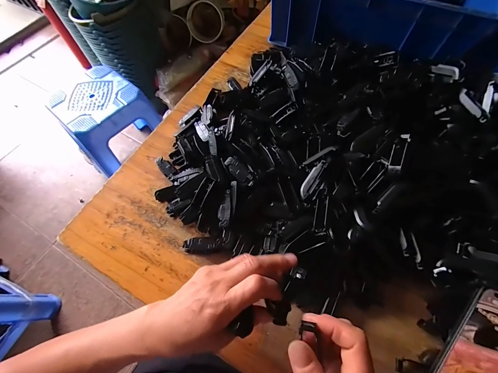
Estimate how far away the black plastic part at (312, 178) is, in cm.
30.3
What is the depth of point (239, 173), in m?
0.312
